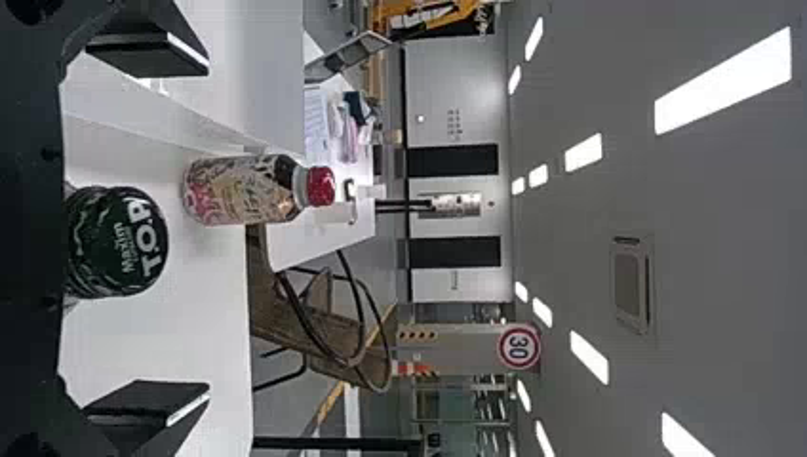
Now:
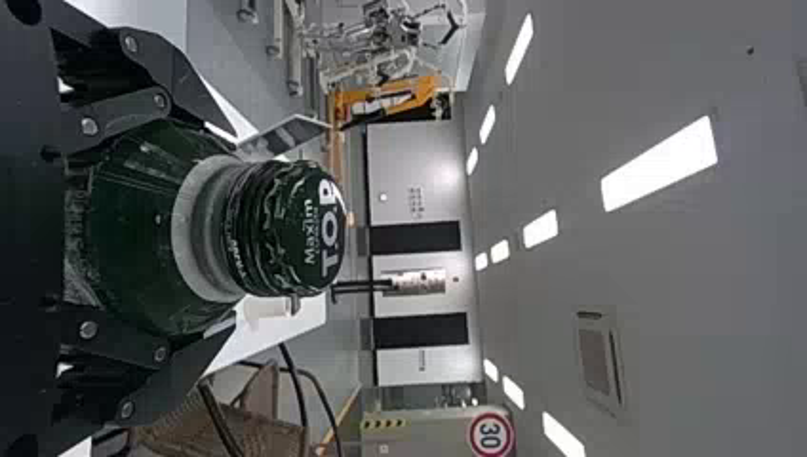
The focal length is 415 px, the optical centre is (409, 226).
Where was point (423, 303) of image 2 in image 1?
[458, 226]
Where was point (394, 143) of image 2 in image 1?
[433, 61]
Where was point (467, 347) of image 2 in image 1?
[498, 269]
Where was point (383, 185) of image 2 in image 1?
[420, 106]
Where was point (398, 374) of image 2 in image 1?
[431, 292]
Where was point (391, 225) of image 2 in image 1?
[428, 147]
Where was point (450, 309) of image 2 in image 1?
[484, 232]
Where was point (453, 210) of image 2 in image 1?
[492, 133]
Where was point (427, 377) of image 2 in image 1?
[458, 296]
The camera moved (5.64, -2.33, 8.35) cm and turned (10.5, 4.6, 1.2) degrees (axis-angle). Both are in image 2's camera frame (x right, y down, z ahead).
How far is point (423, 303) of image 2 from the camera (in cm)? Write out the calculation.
Match in image 1: (458, 226)
Lens distortion: small
With the camera's turn undone = (458, 226) rotated by (-10.5, -4.6, -1.2) degrees = (426, 302)
Disparity in x = 426 - 423 = 3 px, too small to triangulate
Depth by eye ~ 770.8 cm
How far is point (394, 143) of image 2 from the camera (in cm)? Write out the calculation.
Match in image 1: (433, 61)
Lens distortion: small
With the camera's turn undone = (433, 61) rotated by (-10.5, -4.6, -1.2) degrees = (397, 144)
Disparity in x = 397 - 394 = 3 px, too small to triangulate
Depth by eye ~ 773.6 cm
